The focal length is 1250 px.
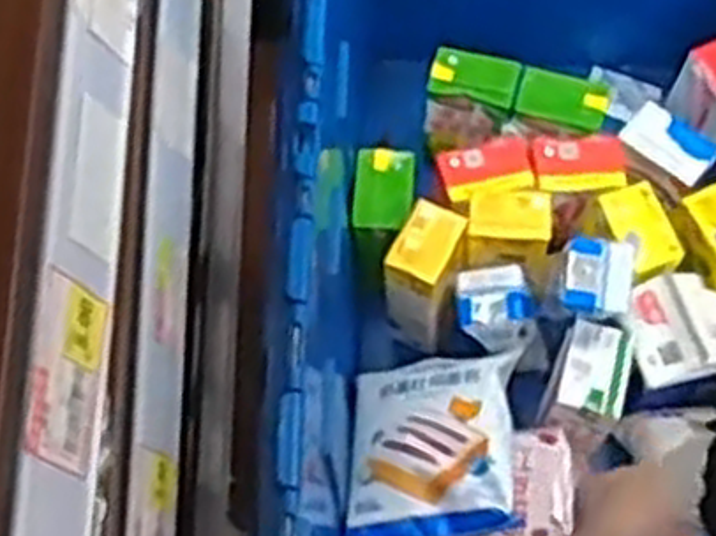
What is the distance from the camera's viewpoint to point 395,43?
103.1 cm

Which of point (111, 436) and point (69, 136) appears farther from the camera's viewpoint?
point (111, 436)

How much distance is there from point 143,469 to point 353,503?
0.748 ft

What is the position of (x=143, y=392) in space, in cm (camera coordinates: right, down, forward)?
(-11.4, 6.6, 66.0)

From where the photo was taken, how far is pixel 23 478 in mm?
410

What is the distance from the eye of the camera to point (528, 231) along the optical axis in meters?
0.857

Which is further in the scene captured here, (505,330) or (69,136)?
(505,330)

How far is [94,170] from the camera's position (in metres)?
0.481

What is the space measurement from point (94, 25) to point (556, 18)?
23.84 inches

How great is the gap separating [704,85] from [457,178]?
20.4cm

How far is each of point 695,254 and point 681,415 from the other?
4.45 inches

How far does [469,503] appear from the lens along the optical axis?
2.665 ft

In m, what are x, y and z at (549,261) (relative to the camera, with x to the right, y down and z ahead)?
(0.131, -0.005, 0.872)

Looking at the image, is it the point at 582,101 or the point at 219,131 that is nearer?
the point at 582,101

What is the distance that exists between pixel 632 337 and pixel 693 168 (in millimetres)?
131

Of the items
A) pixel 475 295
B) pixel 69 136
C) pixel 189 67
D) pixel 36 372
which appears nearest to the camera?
pixel 36 372

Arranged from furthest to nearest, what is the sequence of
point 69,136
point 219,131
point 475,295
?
point 219,131 → point 475,295 → point 69,136

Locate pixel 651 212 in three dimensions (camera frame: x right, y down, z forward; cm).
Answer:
(20.8, -4.0, 90.6)

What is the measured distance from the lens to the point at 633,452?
0.909 meters

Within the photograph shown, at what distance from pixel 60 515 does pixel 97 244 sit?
10.4cm

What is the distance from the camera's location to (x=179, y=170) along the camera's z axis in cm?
72.4

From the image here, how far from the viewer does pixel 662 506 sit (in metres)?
0.612

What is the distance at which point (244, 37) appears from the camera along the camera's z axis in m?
1.144
